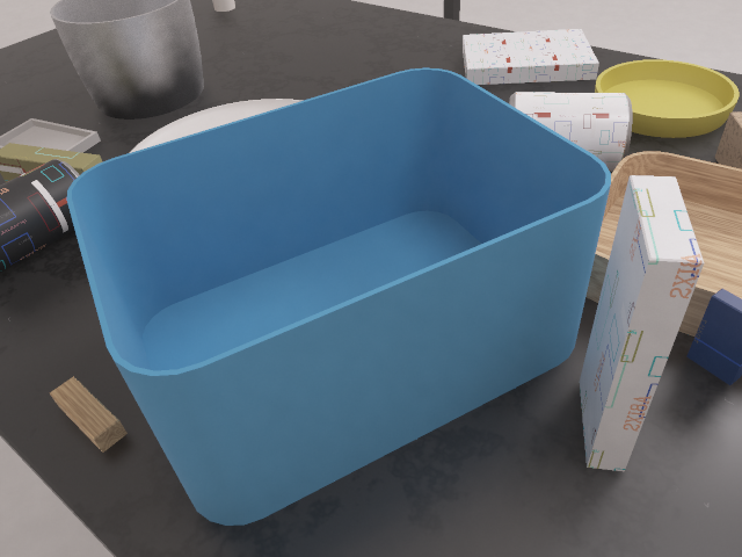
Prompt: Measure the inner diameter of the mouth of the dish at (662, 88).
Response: 5.4 inches

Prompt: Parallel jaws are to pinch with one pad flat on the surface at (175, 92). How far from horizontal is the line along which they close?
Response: 9 degrees

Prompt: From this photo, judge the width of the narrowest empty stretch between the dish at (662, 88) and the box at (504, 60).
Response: 0.8 inches

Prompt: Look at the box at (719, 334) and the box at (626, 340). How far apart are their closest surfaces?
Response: 2.4 inches

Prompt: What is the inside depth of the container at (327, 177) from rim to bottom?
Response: 5.4 inches

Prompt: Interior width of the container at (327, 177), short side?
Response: 8.3 inches

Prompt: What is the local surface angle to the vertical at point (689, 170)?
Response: 0 degrees

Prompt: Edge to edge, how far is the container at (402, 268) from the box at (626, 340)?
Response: 0.8 inches

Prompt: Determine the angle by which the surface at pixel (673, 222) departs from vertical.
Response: 90 degrees

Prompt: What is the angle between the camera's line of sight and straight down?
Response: 48 degrees

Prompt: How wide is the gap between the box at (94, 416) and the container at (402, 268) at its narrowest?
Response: 1.0 inches

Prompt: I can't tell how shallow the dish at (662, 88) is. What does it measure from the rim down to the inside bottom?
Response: 0.8 inches

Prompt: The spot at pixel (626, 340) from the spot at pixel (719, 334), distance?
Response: 5.8 inches

